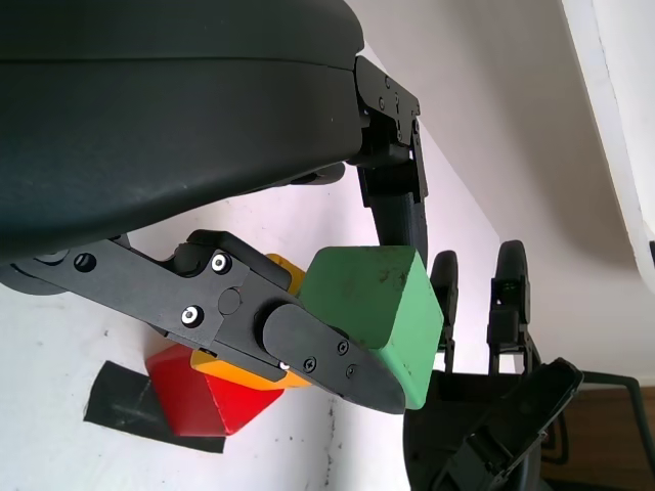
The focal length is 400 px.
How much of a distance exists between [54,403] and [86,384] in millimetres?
15

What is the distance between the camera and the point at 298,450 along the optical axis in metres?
0.294

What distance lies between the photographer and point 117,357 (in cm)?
20.7

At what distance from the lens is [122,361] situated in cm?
20.9

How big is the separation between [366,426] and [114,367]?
0.243 metres

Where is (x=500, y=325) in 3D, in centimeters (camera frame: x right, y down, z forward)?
(10.6, 5.1, 24.2)

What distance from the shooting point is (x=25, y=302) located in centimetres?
18.3

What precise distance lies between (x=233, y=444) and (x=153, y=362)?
3.20 inches

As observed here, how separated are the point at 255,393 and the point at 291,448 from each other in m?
0.104

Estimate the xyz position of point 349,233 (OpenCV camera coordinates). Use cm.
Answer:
(2.4, -0.9, 41.9)

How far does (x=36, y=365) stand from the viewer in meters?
0.180

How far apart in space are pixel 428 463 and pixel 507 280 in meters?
0.123

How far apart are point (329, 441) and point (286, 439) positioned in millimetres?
51

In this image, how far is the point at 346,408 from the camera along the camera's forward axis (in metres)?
0.350

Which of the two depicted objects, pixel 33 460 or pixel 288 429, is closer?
pixel 33 460

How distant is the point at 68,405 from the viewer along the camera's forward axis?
185mm

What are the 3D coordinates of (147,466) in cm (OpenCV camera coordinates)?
(-9.3, 11.7, 20.7)

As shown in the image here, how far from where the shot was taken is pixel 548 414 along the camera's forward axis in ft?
0.610

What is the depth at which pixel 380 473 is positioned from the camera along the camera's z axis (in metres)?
0.366

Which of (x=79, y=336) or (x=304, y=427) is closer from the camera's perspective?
(x=79, y=336)

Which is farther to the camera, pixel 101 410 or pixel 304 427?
pixel 304 427
